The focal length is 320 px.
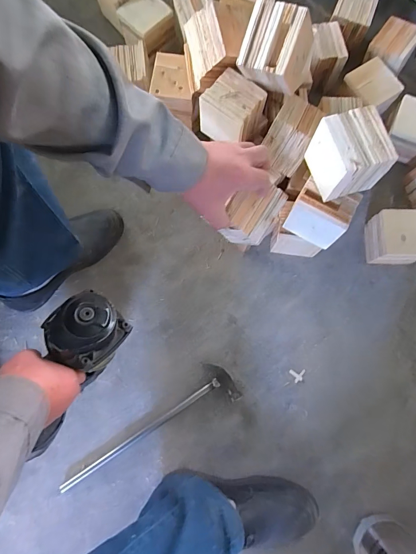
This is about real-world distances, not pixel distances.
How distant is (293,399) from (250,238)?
1.111 feet

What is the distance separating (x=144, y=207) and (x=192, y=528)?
58.0 cm

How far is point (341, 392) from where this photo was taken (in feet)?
2.055

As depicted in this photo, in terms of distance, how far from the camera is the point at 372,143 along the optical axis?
1.487 ft

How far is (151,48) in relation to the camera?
0.776m

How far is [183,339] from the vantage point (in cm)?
64.9

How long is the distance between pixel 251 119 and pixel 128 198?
0.995 feet

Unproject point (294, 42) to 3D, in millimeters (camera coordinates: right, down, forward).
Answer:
(133, -360, 491)

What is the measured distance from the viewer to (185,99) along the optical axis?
62.9cm

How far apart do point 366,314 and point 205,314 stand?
0.334 meters

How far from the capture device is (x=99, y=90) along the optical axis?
0.294 m

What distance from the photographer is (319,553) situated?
0.581m

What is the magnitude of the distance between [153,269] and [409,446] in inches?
23.48

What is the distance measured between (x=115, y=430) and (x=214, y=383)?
211 mm

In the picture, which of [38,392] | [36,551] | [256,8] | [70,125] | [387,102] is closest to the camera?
[70,125]

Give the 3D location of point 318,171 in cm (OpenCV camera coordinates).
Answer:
(18.0, -17.2, 52.1)

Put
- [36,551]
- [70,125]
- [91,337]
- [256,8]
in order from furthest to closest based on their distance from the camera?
[36,551] → [256,8] → [91,337] → [70,125]

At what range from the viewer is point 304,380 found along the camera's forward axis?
636 millimetres

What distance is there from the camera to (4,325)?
2.131ft

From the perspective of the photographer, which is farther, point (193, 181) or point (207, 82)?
point (207, 82)

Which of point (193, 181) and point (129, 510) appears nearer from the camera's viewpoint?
point (193, 181)

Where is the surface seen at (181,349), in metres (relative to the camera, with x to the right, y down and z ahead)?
(-0.052, 0.146, 0.643)

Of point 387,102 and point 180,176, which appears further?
point 387,102
